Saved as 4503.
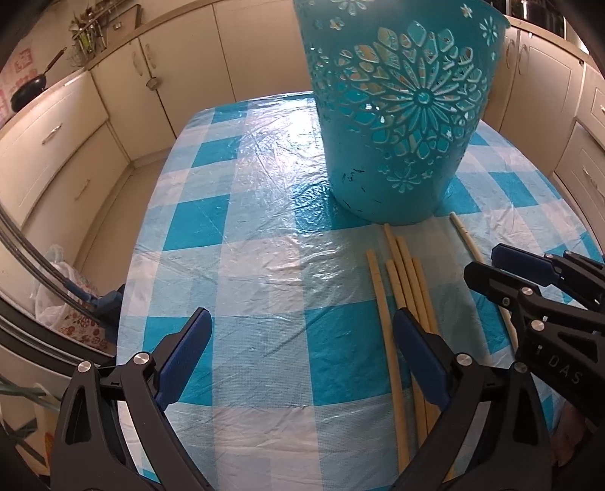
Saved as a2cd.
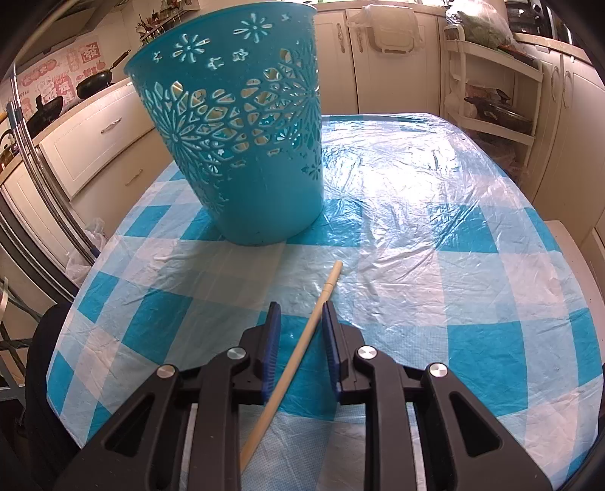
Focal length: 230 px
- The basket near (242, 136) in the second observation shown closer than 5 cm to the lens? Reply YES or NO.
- NO
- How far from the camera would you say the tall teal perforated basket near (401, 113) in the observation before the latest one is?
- approx. 8.9 cm
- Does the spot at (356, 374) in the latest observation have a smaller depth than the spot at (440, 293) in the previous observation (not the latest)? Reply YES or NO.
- YES
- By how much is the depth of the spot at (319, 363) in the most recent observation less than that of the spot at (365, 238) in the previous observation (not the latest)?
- 4.7 cm
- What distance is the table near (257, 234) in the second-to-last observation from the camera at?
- approx. 16.7 cm
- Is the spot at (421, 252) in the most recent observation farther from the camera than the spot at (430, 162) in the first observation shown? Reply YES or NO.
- YES
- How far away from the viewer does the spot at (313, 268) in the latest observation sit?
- approx. 15.4 cm
